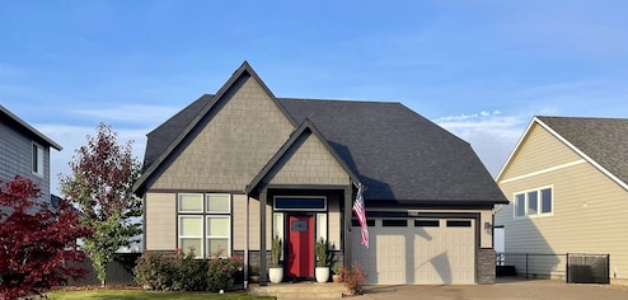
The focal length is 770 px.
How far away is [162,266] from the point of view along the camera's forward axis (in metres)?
24.2

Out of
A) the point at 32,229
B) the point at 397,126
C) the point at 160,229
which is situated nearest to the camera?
the point at 32,229

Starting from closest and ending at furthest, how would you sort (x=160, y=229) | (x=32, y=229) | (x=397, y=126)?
(x=32, y=229), (x=160, y=229), (x=397, y=126)

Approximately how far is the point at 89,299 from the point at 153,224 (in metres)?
4.98

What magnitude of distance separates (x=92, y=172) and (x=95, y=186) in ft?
1.67

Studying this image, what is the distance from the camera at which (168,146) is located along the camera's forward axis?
1030 inches

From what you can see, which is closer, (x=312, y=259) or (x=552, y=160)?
(x=312, y=259)

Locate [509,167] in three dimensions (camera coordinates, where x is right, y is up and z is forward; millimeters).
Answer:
(9985, -876, 39231)

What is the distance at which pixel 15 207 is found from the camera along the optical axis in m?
18.1

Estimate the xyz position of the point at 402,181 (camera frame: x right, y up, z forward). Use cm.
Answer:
(329, -116, 2868)

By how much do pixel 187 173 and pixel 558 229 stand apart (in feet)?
56.2

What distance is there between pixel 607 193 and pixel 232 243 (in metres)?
15.0

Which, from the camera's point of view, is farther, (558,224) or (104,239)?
(558,224)

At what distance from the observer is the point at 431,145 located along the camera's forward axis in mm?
31269

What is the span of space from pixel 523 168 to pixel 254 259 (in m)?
17.1

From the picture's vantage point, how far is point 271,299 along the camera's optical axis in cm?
2232

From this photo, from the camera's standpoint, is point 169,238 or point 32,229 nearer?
point 32,229

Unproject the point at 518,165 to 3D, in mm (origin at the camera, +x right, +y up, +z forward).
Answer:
(10193, -792, 38287)

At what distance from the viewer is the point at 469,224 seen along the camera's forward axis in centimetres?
2861

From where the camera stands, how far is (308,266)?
86.6ft

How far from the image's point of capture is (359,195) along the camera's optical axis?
80.8ft

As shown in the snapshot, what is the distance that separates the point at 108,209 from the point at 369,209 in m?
9.24

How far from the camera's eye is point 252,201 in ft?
86.9
